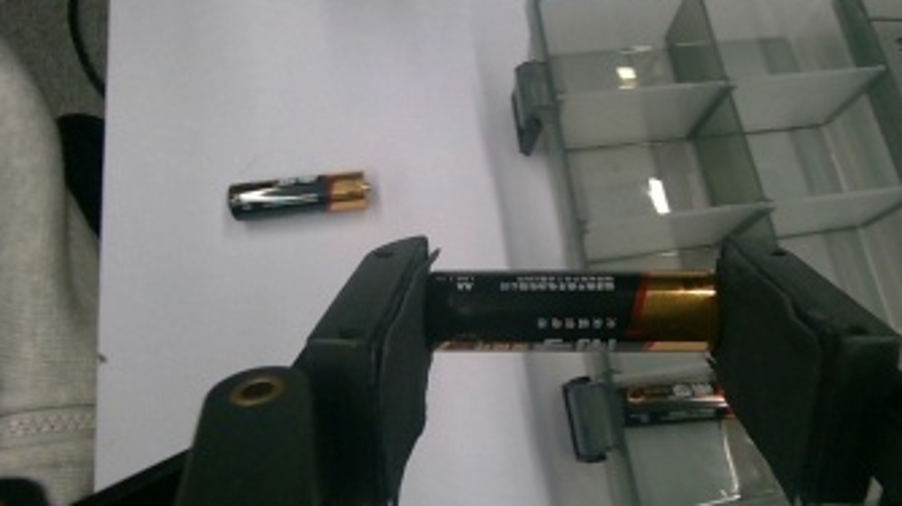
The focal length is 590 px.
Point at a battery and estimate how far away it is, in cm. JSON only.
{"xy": [496, 310], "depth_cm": 8.4}
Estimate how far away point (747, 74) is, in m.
0.262
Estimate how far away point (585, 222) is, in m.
0.190
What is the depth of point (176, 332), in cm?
20.9
